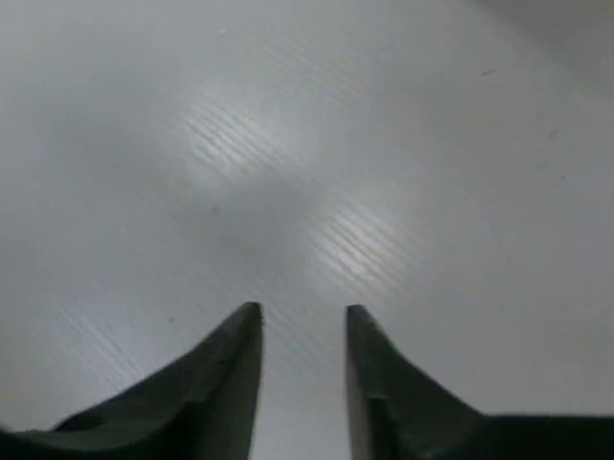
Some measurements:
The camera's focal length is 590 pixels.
Operator: The spot at pixel x=489, y=119 to the spot at pixel x=383, y=152, how far?
A) 22 mm B) 35 mm C) 56 mm D) 87 mm
Robot: C
Operator: Guess how far the spot at pixel x=489, y=119 is from the lens.
A) 294 mm B) 156 mm
Robot: A
Operator: Depth to the spot at pixel x=520, y=113, please.
A) 291 mm B) 193 mm C) 661 mm D) 438 mm
Robot: A
Operator: How far back from the lens is the spot at pixel x=383, y=152?
A) 139 mm B) 661 mm C) 304 mm
Robot: C
Operator: Looking at this photo, what's the depth of the spot at pixel x=318, y=384?
A) 285 mm B) 200 mm C) 140 mm
Robot: A
